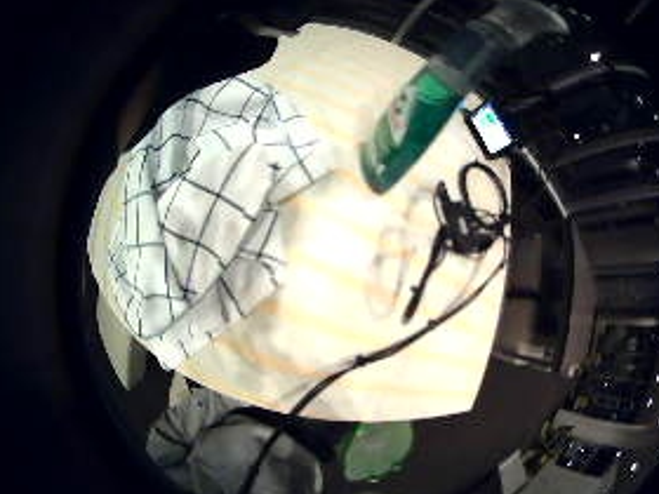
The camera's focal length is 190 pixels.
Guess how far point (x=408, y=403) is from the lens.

24 centimetres

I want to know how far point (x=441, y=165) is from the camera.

29 centimetres

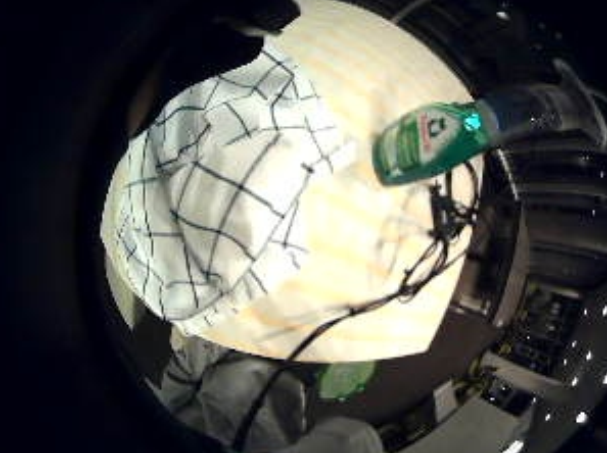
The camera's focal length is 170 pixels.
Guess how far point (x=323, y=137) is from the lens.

22 centimetres

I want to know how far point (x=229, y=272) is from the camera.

21 centimetres

